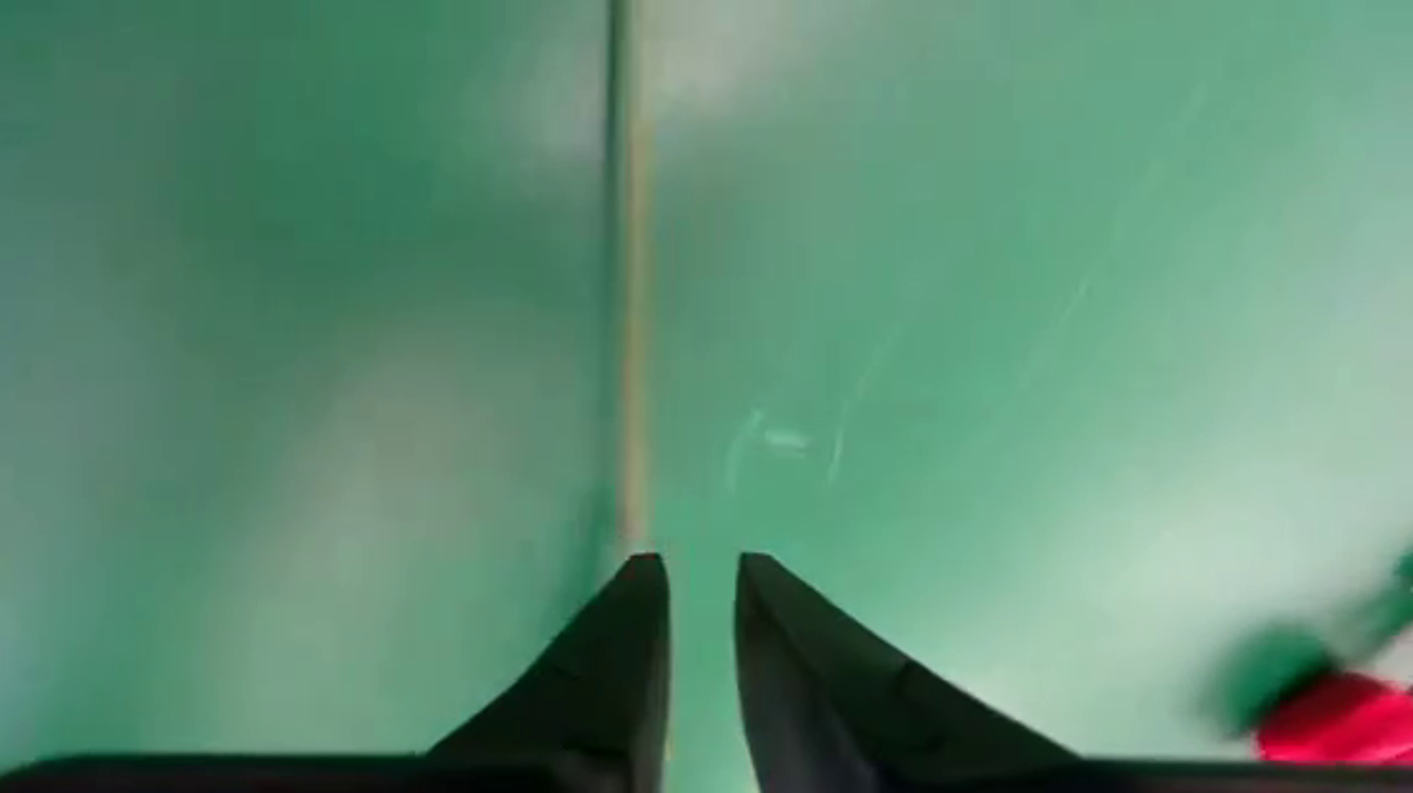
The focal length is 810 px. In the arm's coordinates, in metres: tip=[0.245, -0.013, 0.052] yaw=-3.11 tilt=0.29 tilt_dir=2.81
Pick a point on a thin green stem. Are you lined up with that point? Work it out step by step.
Thin green stem: at (633, 298)
Spot straight below the gripper: (603, 425)
Error right in the image ≈ 0.006 m
Error up in the image ≈ 0.025 m
Image right, in the arm's axes = (cos(yaw), sin(yaw)) = (cos(-3.11), sin(-3.11)) = (-1.000, -0.032)
Image up, in the arm's axes = (-sin(yaw), cos(yaw)) = (0.032, -1.000)
Move = error right × image right + error up × image up = 0.006 × (-1.000, -0.032) + 0.025 × (0.032, -1.000) = (-0.005, -0.025) m
Goal = tip + move = (0.245, -0.013) + (-0.005, -0.025) = (0.240, -0.038) m
Length of the move = √((-0.005)² + (-0.025)²) = 0.025 m
Lined up (within 0.02 m)? 0.025 ≥ 0.02, so no
